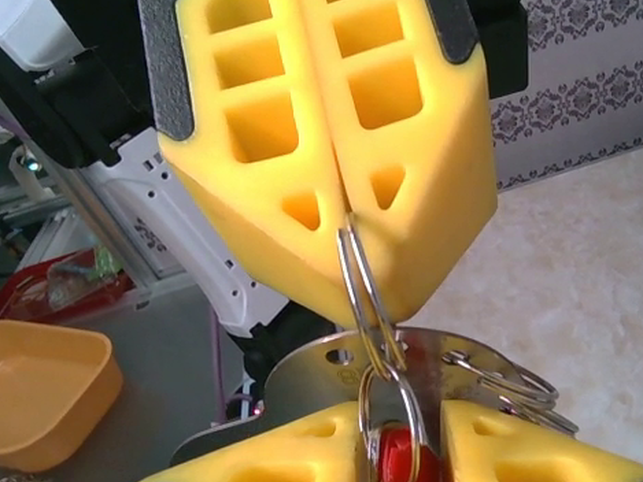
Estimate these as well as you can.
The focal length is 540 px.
Tell me the distance between the camera and the red key at (401, 481). Give it in centimetres.

7.7

L/R offset to the red key at (401, 481) from the tips? Give it in centimetres. Use signs: + is right.

-0.1

